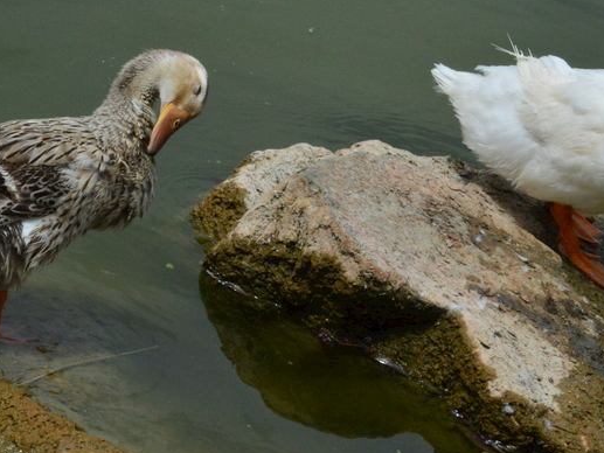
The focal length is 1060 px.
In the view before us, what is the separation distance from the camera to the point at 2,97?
654 centimetres

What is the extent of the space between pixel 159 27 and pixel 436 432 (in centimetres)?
394

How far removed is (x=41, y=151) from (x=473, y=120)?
98.2 inches

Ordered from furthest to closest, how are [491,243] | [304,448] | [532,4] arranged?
[532,4], [491,243], [304,448]

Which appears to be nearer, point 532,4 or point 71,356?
point 71,356

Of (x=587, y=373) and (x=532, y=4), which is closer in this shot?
(x=587, y=373)

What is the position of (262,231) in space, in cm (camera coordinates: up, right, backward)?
(-3, -20, -530)

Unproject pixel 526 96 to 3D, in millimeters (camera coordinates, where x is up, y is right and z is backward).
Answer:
(710, 1225, -5792)

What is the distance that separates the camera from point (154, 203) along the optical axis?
6167 millimetres

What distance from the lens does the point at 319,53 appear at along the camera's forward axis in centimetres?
774

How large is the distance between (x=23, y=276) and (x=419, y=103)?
12.2ft

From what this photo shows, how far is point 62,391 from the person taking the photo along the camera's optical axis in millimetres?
4441

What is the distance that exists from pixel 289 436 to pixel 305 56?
147 inches

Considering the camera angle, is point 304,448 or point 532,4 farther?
point 532,4

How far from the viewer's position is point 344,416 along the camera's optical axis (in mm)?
4781

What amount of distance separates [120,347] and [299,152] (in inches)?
73.9

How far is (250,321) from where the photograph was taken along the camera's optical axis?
17.4 feet

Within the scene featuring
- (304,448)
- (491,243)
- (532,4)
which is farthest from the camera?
(532,4)

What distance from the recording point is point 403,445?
4.65m

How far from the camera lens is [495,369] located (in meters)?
4.65

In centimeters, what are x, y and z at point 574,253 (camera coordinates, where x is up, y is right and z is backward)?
(-15, 147, -569)

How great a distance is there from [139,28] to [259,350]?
10.4ft

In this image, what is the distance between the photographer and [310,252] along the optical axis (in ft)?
16.6
